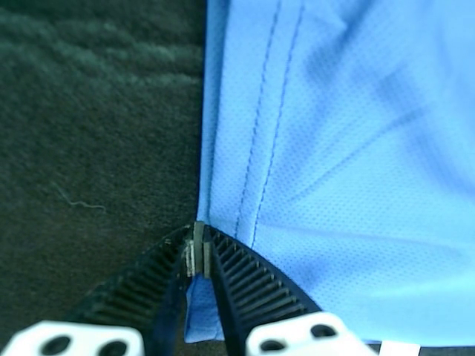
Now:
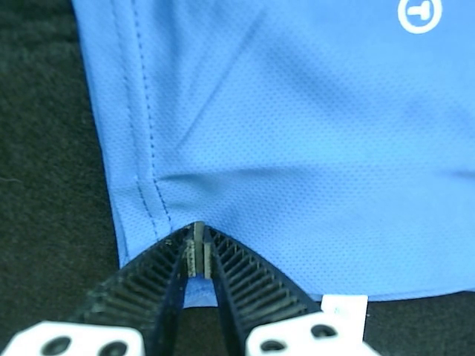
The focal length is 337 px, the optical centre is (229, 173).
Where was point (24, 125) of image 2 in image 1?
[119, 154]
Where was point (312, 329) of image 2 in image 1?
on the gripper
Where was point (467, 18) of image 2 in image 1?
out of view
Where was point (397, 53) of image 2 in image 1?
out of view
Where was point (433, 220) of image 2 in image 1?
out of view
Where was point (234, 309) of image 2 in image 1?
on the gripper
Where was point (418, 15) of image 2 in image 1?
out of view
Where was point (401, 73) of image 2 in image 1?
out of view
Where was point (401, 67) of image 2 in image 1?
out of view
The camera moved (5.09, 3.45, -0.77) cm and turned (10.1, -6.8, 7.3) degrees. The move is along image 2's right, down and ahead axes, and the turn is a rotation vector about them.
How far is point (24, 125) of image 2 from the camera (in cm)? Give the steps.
Match in image 1: (119, 154)
Lens distortion: small
Corrected for the turn = (119, 154) rotated by (-10.1, 6.8, -7.3) degrees = (163, 225)
Parallax in x = 163 − 24 = 139 px
Pixels from centre = 163 − 229 = -66 px
Depth = (focal length × move right − pixels from centre × move ahead) / parallax = (337 × 5.09 − (-66) × (-0.77)) / 139 = (1715.33 − 50.82) / 139 = 1664.51 / 139 = 12.0 cm
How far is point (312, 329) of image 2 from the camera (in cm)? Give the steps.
Match in image 1: it moves with the camera, so can't triangulate
Estimated depth ≈ 7.6 cm
